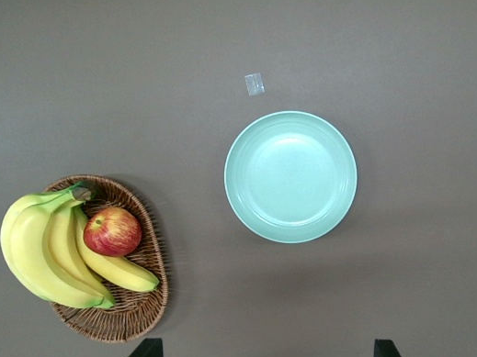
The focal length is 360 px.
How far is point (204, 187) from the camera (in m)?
0.561
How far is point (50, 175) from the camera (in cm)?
57.0
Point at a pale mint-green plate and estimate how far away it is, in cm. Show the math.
Location: (289, 175)
Edge pixels: (224, 177), (357, 177)
Size in pixels = 357 - 224 = 133 px
Real size ~ 19.8 cm
Depth = focal length * real size / size in pixels = 360 * 19.8 / 133 = 53.6 cm
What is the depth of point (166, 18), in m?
0.519
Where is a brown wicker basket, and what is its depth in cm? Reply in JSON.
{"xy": [124, 319], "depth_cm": 59.6}
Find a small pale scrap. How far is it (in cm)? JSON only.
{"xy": [254, 83], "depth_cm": 53.0}
